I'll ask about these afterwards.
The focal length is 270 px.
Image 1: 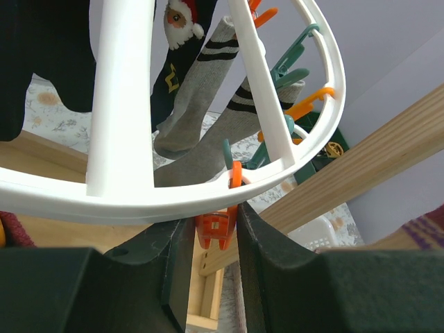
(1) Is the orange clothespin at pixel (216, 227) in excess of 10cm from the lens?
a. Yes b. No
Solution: a
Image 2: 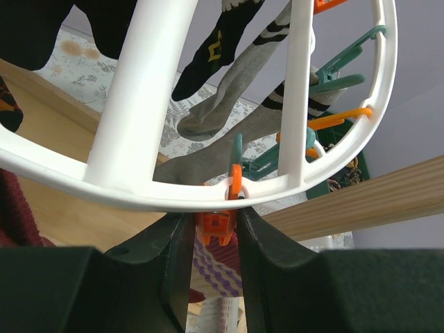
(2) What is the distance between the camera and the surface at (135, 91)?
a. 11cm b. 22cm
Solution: a
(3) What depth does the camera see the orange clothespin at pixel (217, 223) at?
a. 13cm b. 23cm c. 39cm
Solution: a
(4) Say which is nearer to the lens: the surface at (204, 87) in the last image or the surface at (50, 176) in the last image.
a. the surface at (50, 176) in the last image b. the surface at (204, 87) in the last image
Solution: a
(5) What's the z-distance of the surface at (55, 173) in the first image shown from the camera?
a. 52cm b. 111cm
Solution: a
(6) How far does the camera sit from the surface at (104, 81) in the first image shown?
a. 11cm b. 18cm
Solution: a
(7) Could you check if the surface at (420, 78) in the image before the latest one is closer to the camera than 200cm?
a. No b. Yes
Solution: b
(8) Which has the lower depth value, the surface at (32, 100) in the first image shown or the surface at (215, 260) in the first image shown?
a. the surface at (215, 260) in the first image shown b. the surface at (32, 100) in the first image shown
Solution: a
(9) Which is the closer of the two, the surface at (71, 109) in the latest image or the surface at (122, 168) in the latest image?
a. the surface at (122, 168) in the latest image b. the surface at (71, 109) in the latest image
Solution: a
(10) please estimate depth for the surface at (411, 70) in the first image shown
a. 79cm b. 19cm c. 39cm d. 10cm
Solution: a
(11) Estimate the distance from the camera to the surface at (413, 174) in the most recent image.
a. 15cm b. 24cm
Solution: b
